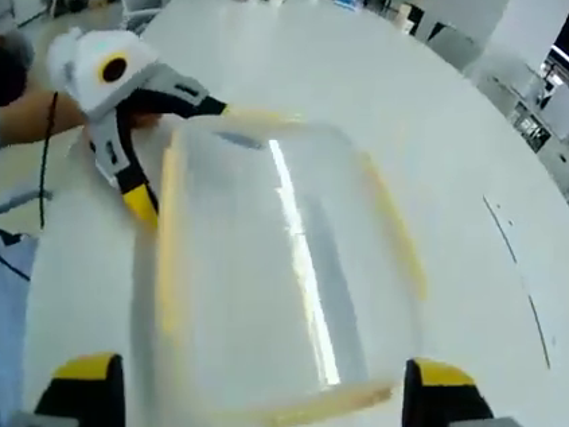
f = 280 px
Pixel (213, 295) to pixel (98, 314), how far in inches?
3.5 inches
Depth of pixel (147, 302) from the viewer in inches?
7.1 inches
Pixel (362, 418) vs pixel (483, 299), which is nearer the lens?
Pixel (362, 418)
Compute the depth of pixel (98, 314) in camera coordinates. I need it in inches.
6.4 inches
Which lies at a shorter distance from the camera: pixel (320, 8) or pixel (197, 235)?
Pixel (197, 235)
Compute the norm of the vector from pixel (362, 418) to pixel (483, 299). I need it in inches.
7.8 inches
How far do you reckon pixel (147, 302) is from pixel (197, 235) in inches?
2.7 inches
